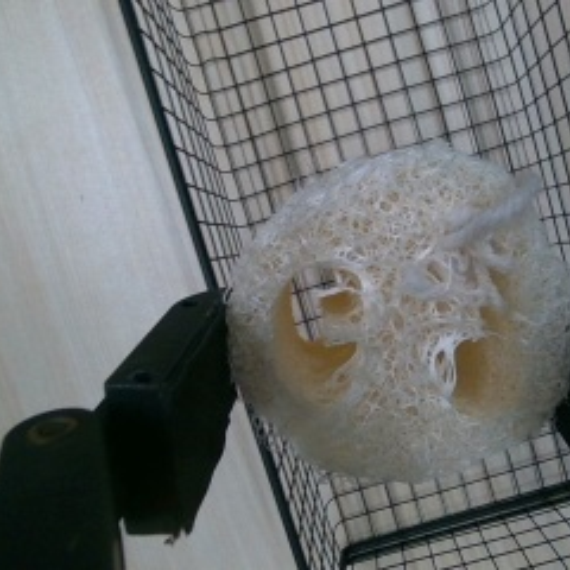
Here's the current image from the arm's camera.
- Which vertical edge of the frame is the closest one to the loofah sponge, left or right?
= right
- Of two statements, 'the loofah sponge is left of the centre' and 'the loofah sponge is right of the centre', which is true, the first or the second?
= the second
